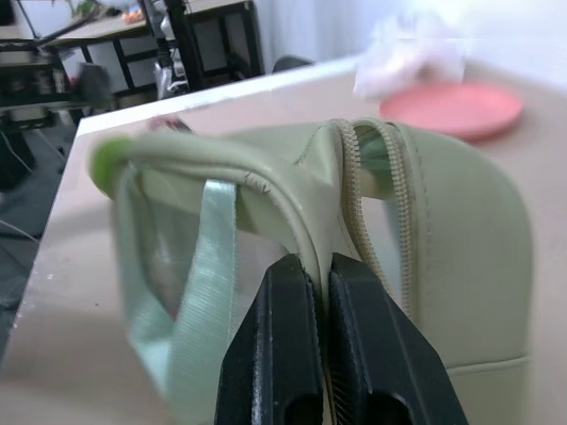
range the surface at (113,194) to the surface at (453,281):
16 cm
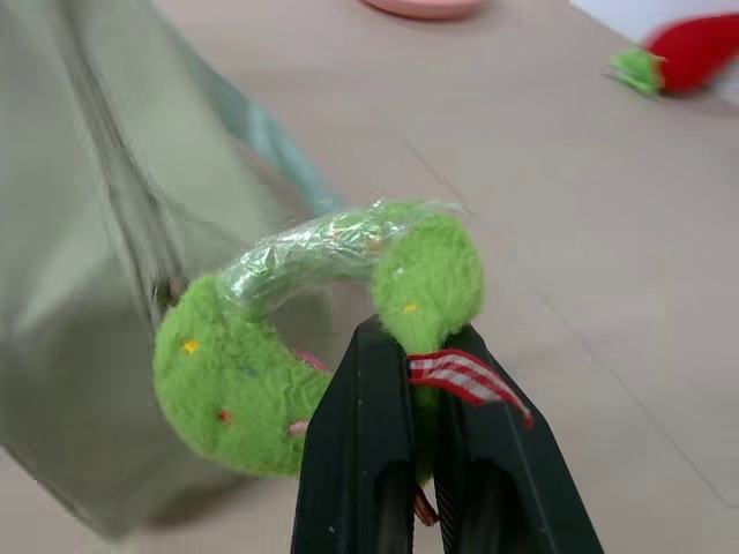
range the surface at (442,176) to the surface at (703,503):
27 cm
